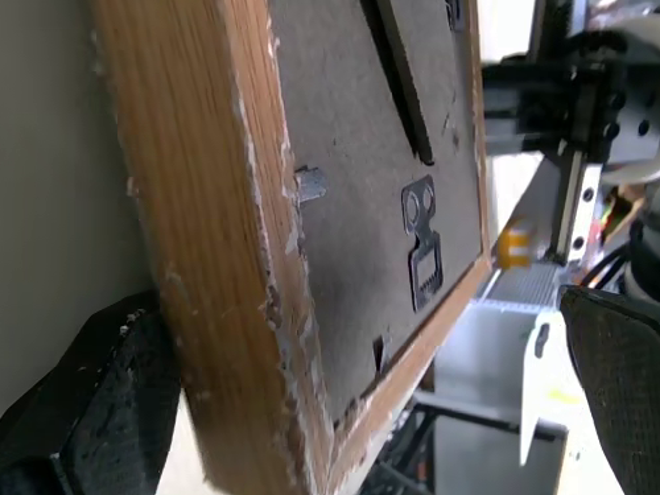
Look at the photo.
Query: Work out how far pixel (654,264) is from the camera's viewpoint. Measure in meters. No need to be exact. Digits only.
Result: 0.31
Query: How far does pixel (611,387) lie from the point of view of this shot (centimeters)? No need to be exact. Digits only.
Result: 8
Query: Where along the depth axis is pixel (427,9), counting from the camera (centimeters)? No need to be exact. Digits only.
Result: 13
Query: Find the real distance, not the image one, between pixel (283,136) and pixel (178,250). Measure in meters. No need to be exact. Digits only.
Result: 0.02
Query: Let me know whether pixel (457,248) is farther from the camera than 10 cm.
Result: yes
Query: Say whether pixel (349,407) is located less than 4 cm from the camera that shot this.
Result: no
